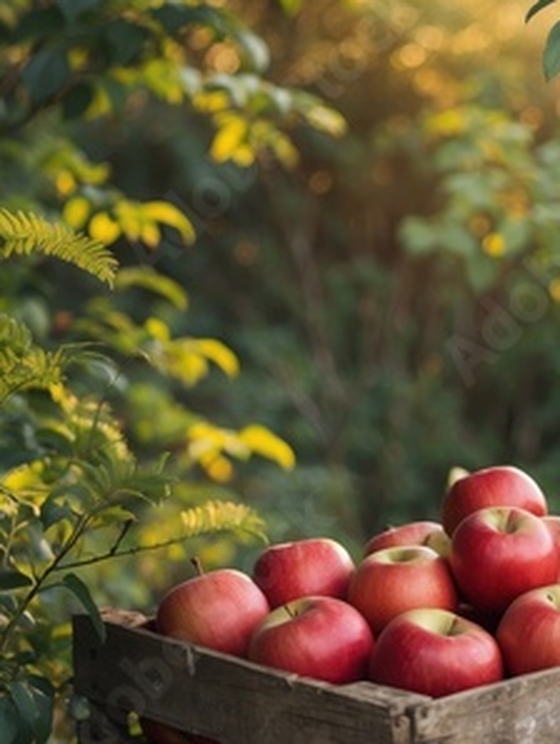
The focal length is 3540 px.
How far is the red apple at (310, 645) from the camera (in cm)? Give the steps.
Endpoints: (250, 641), (374, 641)
Physical size ≈ 7.7 cm
Apparent size = 374 - 250 = 124 px
Depth = focal length * physical size / apparent size = 3540 * 7.7 / 124 = 219.8 cm
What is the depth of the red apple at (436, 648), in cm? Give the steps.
Endpoints: (375, 642), (503, 674)
Physical size ≈ 8.1 cm
Apparent size = sqrt((503 - 375)^2 + (674 - 642)^2) = 132 px
Depth = focal length * physical size / apparent size = 3540 * 8.1 / 132 = 217.2 cm
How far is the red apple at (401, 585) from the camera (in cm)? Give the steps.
Endpoints: (348, 600), (450, 570)
Physical size ≈ 6.8 cm
Apparent size = sqrt((450 - 348)^2 + (600 - 570)^2) = 106 px
Depth = focal length * physical size / apparent size = 3540 * 6.8 / 106 = 227.1 cm
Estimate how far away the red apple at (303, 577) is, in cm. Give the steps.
Endpoints: (252, 578), (354, 564)
Physical size ≈ 6.7 cm
Apparent size = sqrt((354 - 252)^2 + (578 - 564)^2) = 103 px
Depth = focal length * physical size / apparent size = 3540 * 6.7 / 103 = 230.3 cm
